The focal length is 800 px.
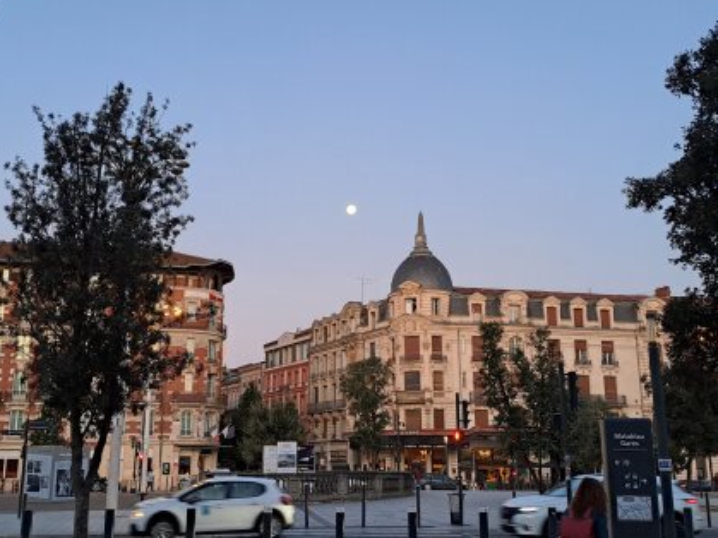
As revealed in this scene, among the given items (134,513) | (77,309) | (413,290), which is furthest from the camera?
(413,290)

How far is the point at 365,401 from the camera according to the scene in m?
64.0

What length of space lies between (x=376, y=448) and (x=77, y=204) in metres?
53.2

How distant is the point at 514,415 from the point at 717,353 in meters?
39.9

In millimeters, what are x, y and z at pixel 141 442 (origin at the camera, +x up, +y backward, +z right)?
(-13573, -61646, -16981)

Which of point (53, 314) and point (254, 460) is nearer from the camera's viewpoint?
point (53, 314)

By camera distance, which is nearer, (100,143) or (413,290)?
(100,143)

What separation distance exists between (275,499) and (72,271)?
10080 millimetres

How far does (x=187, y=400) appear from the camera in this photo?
2528 inches

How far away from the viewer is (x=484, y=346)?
4964 cm

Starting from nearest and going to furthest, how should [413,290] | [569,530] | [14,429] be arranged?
[569,530], [14,429], [413,290]

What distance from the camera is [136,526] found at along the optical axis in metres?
20.7

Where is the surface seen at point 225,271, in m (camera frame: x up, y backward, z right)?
(-0.24, -69.34, -11.68)

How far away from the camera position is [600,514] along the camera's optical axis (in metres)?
7.18

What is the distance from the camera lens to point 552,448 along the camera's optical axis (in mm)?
45796

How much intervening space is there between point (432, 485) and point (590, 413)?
13715 mm

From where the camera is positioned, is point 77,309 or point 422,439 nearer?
point 77,309

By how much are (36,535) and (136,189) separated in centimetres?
1469

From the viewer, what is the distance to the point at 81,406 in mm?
13276

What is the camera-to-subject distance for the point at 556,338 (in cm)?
7438

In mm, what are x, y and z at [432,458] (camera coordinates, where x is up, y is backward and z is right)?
(-16881, -70936, 6549)

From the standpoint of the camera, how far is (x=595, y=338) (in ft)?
248

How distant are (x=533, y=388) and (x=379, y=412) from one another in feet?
80.2
